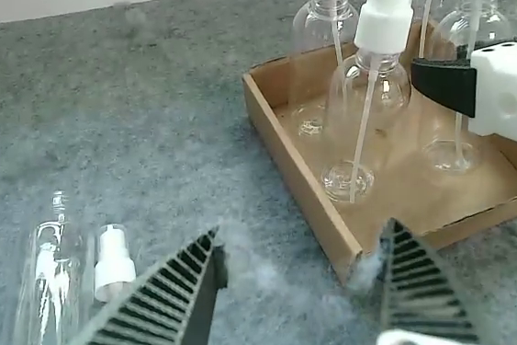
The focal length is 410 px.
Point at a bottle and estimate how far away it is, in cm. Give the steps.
Position in the image: (325, 23)
Edges: (292, 38), (342, 49)
Span in the image = √((342 - 292)² + (49 - 38)²) = 51 px
Physical span ≈ 3.2 cm
Distance = focal length × physical span / span in the image = 410 × 3.2 / 51 = 25.7 cm
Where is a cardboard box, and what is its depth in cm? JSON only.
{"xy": [447, 210], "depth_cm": 26.0}
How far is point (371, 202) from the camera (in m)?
0.265
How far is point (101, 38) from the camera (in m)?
0.390
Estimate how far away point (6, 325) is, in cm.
23.0
